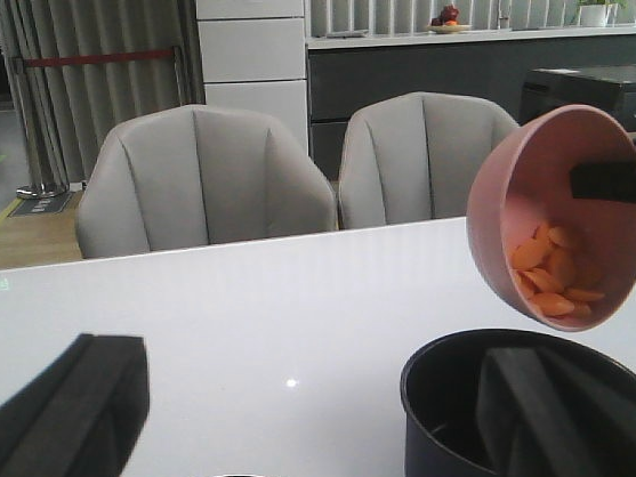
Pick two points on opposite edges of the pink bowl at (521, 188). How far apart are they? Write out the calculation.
True size ≈ 13.2 cm
Opposite edges: (538, 118), (580, 328)
Size in pixels = √((580 − 538)² + (328 − 118)²) = 214 px
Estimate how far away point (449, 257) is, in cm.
82.8
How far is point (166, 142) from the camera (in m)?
1.127
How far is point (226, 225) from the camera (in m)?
1.177
